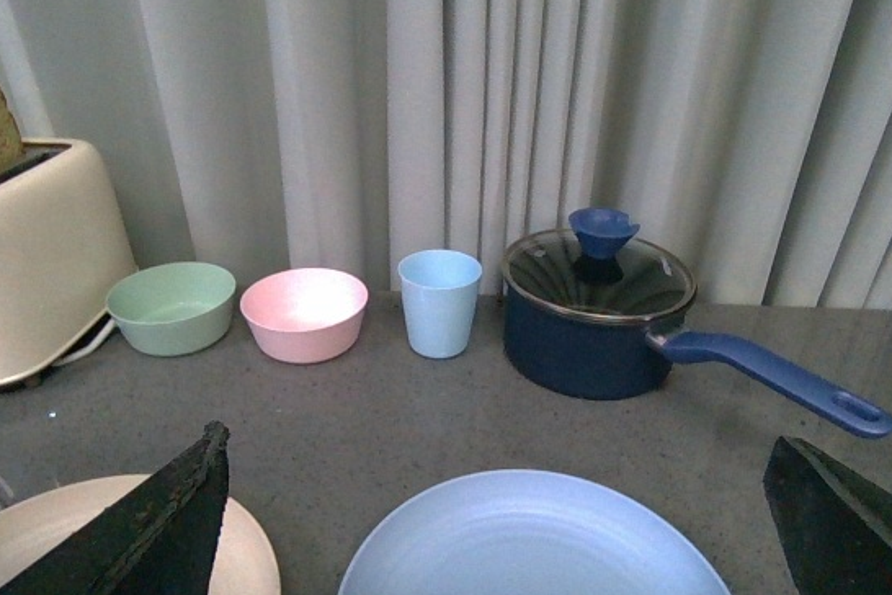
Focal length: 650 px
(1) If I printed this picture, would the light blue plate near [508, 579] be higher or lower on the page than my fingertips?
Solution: lower
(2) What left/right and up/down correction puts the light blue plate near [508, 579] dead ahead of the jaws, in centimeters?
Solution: right 3.4 centimeters; down 26.9 centimeters
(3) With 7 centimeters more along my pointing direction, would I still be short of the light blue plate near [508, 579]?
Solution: yep
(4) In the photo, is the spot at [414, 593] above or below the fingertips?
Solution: below
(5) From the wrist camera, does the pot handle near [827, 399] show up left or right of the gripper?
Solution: right
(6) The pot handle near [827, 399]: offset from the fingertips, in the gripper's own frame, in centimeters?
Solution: right 24.2 centimeters; down 18.9 centimeters; forward 25.6 centimeters
